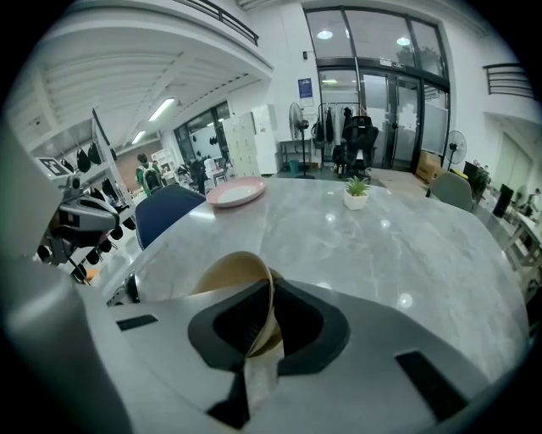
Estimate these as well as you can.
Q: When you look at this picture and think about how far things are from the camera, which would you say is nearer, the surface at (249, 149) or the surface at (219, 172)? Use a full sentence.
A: When the surface at (249, 149) and the surface at (219, 172) are compared by distance to the camera, the closer is the surface at (249, 149).
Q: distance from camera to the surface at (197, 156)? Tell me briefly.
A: The depth of the surface at (197, 156) is 458 cm.
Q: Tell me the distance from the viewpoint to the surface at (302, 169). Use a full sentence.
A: From the viewpoint of this photo, the surface at (302, 169) is 294 cm away.
